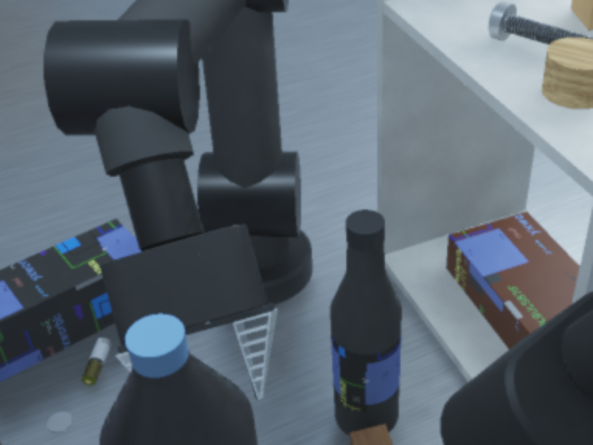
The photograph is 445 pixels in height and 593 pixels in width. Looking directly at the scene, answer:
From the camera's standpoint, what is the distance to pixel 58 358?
2.792 ft

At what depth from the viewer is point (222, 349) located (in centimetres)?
84.5

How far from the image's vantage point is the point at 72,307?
0.839 meters

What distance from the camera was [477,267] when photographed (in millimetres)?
827

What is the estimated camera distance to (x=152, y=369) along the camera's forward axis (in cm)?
43.2
